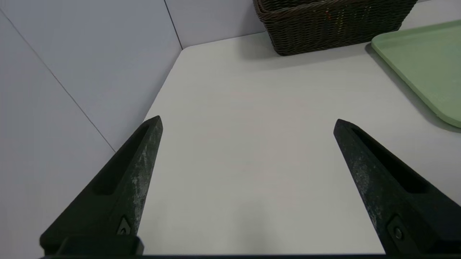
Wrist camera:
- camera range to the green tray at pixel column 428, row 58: 0.37 m.
